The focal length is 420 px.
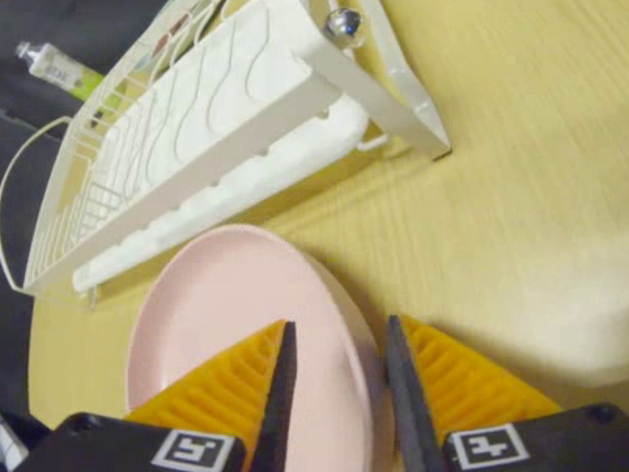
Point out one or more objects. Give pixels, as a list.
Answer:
- white dish rack (224, 109)

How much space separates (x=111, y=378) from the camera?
341 millimetres

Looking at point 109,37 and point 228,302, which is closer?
point 228,302

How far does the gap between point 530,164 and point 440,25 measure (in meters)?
0.113

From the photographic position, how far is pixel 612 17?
126mm

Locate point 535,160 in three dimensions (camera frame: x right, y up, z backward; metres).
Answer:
(0.088, 0.031, -0.149)

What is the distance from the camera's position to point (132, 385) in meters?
0.246

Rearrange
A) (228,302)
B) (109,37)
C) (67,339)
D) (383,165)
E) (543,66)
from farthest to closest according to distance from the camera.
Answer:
1. (109,37)
2. (67,339)
3. (228,302)
4. (383,165)
5. (543,66)

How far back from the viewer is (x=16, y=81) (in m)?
0.777

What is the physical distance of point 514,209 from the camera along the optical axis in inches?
5.98

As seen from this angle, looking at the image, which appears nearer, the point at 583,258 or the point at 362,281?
the point at 583,258

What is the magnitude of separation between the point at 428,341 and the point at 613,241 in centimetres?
7.6

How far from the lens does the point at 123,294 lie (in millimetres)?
365

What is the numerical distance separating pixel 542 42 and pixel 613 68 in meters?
0.041

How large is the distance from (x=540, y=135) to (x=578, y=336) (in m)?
0.093

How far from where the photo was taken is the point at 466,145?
0.564 ft

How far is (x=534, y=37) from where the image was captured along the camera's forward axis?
155 mm

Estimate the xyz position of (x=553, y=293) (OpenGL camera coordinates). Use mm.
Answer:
(84, -28, -133)
